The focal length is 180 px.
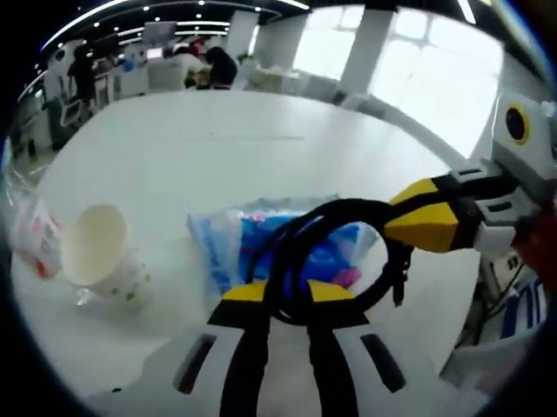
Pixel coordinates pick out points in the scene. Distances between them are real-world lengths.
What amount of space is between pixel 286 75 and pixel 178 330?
11.068ft

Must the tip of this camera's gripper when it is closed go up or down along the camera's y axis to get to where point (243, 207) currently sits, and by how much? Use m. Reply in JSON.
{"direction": "up", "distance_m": 0.047}

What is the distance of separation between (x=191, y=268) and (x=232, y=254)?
0.177ft

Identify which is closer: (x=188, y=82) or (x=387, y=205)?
(x=387, y=205)

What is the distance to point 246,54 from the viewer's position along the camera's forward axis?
95.55 inches

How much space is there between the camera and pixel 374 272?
8.36 inches

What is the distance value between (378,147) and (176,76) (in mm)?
1938

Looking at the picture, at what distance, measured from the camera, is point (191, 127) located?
386 mm

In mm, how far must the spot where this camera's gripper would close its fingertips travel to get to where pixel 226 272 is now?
56

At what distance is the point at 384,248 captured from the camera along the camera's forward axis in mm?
247

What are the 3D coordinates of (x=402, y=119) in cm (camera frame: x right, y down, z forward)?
(154.2, -112.5, 190.2)

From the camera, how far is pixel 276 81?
2658mm

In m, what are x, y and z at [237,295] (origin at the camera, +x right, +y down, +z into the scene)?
(-0.025, 0.047, 0.085)

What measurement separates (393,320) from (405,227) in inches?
6.17

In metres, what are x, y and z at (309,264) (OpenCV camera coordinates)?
(0.023, 0.058, 0.172)

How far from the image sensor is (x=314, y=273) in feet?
0.555

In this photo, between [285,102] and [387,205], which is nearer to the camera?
[387,205]

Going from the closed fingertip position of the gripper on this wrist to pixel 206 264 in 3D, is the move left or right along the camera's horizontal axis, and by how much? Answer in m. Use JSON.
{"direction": "left", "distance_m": 0.071}

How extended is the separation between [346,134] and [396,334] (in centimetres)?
64.1

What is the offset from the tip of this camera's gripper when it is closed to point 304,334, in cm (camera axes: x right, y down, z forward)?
(2.0, 7.2, 1.8)

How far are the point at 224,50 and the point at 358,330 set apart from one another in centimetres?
265.7

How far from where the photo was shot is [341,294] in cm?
8.5

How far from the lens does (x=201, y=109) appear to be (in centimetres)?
50.1

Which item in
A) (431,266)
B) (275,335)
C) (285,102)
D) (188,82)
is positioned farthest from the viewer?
(188,82)

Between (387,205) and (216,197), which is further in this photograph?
(216,197)

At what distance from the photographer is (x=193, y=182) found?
25.1 centimetres

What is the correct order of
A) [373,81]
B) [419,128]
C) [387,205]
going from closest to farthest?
[387,205] < [419,128] < [373,81]
